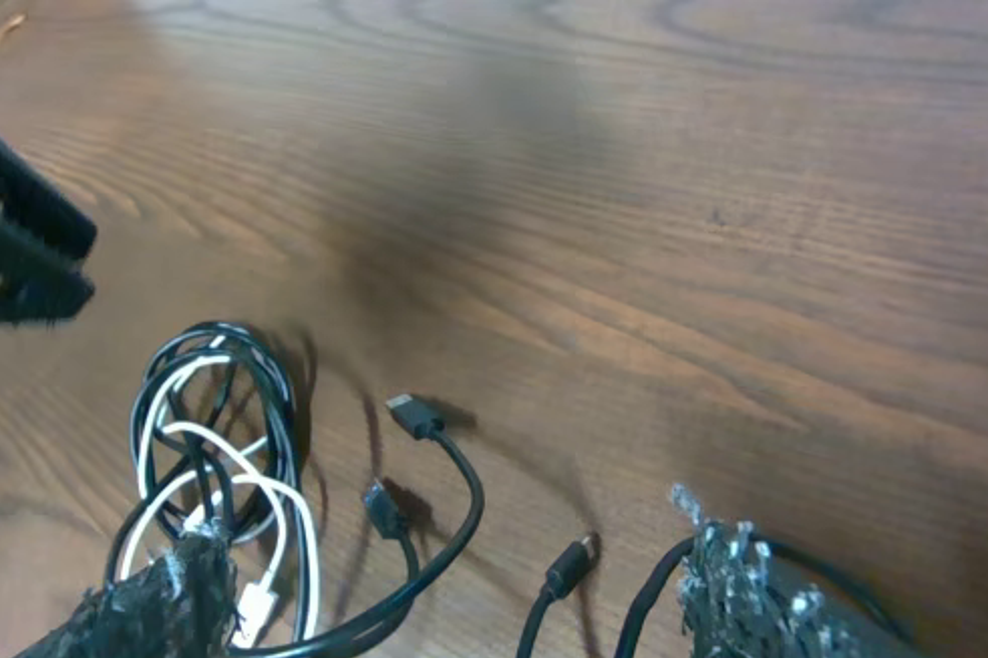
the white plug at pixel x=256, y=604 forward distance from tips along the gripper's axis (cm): 14.1
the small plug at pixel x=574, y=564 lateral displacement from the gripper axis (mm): 50 to the right
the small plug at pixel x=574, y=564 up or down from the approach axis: down
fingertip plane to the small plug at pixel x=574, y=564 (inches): 4.7
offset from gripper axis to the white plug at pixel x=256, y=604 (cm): 8.1 to the left, 14.4 down
